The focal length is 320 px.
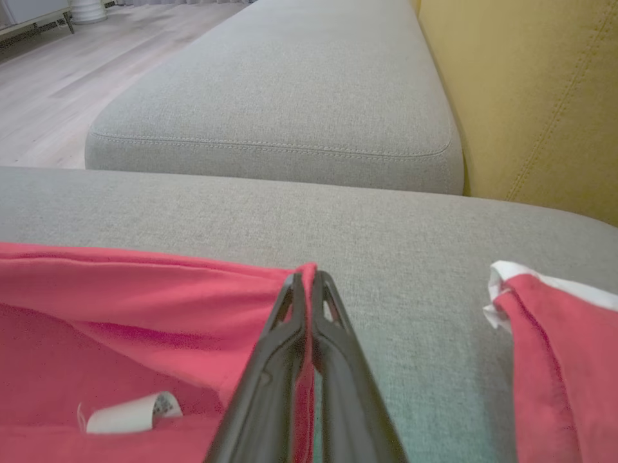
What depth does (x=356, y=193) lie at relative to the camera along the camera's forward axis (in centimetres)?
29.2

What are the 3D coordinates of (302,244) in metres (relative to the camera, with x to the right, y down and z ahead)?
(-0.004, 0.009, 0.218)

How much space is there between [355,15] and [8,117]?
4.867 feet

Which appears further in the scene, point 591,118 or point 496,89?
point 496,89

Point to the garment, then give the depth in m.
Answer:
[85,309], 0.133 m

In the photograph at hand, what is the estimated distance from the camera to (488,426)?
0.132m

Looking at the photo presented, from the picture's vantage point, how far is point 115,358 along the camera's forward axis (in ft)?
0.447

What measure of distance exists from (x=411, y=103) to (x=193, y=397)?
1.492ft

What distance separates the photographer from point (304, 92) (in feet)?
1.502

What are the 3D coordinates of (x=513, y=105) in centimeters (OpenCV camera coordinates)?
(22.6, -13.9, 36.0)

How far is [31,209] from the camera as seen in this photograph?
9.74 inches

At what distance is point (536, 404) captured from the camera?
0.102 m

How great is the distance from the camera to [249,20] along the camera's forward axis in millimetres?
768

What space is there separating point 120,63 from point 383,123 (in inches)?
76.80

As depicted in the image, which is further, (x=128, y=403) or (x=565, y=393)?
(x=128, y=403)

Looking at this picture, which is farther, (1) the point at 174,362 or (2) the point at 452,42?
(2) the point at 452,42

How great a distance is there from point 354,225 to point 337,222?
13 mm

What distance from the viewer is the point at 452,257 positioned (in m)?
0.213
